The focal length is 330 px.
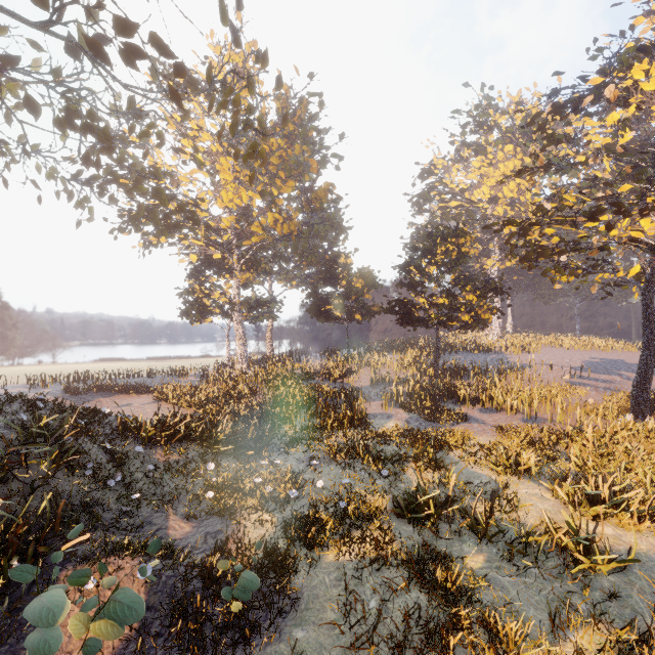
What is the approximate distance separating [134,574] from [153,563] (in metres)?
2.94

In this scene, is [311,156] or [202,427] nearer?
[202,427]

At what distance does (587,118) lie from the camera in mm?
16000

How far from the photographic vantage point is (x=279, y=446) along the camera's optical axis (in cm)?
1437

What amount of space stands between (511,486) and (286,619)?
7930mm

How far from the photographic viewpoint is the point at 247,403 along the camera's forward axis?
21234 millimetres

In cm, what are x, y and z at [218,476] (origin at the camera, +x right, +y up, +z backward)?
(-368, -503, -1107)

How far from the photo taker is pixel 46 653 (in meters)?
4.34

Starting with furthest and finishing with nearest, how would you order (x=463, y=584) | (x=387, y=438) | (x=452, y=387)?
(x=452, y=387), (x=387, y=438), (x=463, y=584)

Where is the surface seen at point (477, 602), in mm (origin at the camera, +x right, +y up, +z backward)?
(2817, -5162, -6152)

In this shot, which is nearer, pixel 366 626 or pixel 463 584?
pixel 366 626

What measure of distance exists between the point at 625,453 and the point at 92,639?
16716mm

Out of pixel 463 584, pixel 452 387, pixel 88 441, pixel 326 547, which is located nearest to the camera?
pixel 463 584

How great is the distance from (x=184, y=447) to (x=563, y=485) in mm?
12882

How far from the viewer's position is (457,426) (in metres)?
16.9

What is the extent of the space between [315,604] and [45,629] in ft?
14.5

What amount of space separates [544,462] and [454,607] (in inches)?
351

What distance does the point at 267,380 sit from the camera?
90.8 ft

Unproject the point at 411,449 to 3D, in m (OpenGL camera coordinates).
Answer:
(3.57, -5.18, -13.86)

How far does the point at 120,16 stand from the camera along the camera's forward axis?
1015 centimetres

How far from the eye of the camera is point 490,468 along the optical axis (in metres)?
11.7

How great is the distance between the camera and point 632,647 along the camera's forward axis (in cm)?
512

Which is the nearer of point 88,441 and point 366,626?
point 366,626
